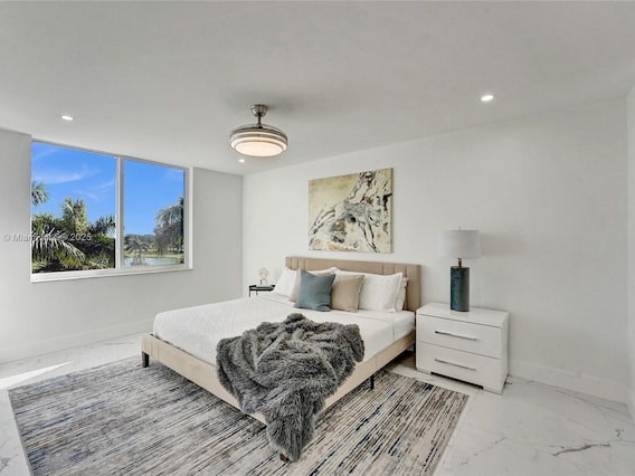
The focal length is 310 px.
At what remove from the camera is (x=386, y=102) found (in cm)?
261

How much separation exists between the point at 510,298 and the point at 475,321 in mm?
550

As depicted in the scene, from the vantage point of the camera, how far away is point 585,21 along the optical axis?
167 cm

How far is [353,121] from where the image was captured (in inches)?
119

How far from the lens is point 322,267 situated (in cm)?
428

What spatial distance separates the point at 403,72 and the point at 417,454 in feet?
8.17

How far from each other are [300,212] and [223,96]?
2.40 m

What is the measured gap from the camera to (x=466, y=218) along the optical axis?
3.27 metres

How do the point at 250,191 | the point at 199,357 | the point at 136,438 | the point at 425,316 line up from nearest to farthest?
the point at 136,438
the point at 199,357
the point at 425,316
the point at 250,191

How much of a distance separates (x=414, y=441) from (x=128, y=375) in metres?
2.60

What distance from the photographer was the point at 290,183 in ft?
15.7

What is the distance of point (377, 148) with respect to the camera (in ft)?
12.7

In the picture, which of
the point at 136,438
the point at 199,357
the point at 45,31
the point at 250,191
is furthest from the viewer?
the point at 250,191

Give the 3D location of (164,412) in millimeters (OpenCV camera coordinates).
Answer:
(-1173, 1341, 2318)

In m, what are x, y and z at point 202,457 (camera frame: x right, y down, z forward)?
(-0.71, 1.35, 1.87)

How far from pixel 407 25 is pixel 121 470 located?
297 centimetres

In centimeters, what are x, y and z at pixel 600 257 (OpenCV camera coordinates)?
(235, 16, 265)

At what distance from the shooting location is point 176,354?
2.68 metres

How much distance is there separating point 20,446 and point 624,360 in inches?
175

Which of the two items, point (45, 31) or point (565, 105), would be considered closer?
point (45, 31)

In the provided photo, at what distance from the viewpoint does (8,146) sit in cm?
316

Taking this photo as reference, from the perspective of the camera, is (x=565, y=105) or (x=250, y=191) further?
(x=250, y=191)

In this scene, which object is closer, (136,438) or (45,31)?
(45,31)
